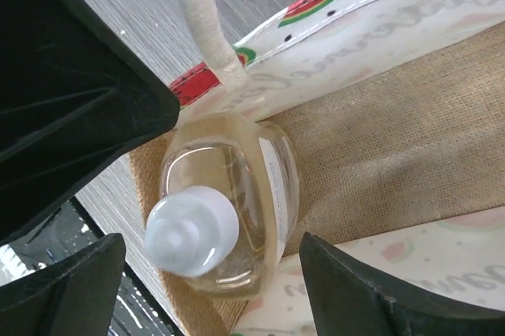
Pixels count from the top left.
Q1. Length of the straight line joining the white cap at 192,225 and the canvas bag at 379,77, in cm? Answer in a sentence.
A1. From the white cap at 192,225 to the canvas bag at 379,77 it is 20.7 cm.

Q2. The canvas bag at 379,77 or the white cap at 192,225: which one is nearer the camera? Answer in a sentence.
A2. Out of the canvas bag at 379,77 and the white cap at 192,225, closest to the camera is the white cap.

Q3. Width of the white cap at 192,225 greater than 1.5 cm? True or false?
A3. True.

